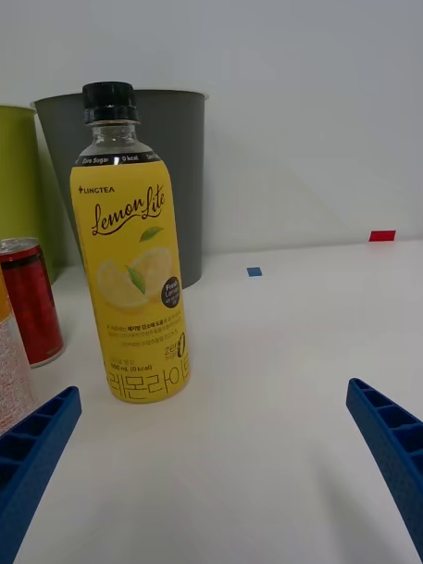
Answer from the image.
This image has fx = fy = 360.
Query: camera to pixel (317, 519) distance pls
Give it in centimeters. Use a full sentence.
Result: Pixel (317, 519) appears at a camera distance of 17.4 cm.
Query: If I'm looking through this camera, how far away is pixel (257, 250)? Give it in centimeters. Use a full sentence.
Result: In camera coordinates, pixel (257, 250) has a depth of 62.0 cm.
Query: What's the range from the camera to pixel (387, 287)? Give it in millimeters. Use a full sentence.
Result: The camera sees pixel (387, 287) at a depth of 437 mm.
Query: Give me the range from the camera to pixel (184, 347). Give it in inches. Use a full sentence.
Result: Measured from the camera, pixel (184, 347) is 10.6 in away.
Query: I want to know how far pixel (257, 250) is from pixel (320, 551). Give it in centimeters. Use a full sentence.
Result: A string stretched from pixel (257, 250) to pixel (320, 551) would measure 49.3 cm.
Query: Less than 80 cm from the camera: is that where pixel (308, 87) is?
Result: Yes
